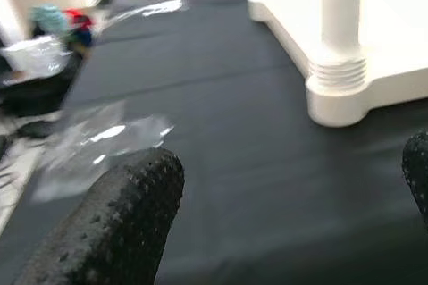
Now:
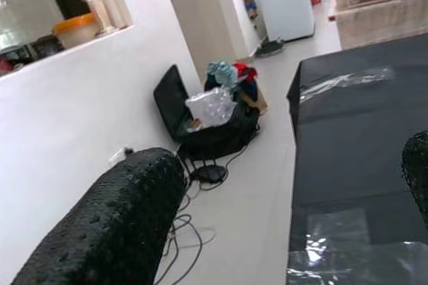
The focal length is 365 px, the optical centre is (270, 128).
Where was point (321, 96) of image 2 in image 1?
[120, 23]
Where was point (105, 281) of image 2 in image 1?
on the gripper
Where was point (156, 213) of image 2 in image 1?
on the gripper
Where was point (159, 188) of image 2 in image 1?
on the gripper
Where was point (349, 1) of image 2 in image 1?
out of view
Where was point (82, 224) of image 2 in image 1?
on the gripper
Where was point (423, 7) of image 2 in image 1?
out of view
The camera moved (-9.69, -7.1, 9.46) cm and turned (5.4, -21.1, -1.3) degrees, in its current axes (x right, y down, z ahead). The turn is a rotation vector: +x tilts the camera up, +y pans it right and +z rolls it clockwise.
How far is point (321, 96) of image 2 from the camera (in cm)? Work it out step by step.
Match in image 1: (120, 23)
Lens distortion: small
With the camera's turn undone = (120, 23) rotated by (-5.4, 21.1, 1.3) degrees = (265, 64)
Shift in x = 265 − 321 = -56 px
Pixels from centre = 265 − 270 = -5 px
Depth = (focal length × move right − pixels from centre × move ahead) ÷ shift = (365 × (-9.69) − (-5) × 9.46) ÷ (-56) = (-3536.85 − (-47.3)) ÷ (-56) = -3489.55 ÷ (-56) = 62.3 cm
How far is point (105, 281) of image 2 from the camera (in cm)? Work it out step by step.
Match in image 1: it moves with the camera, so can't triangulate
Estimated depth ≈ 6.1 cm
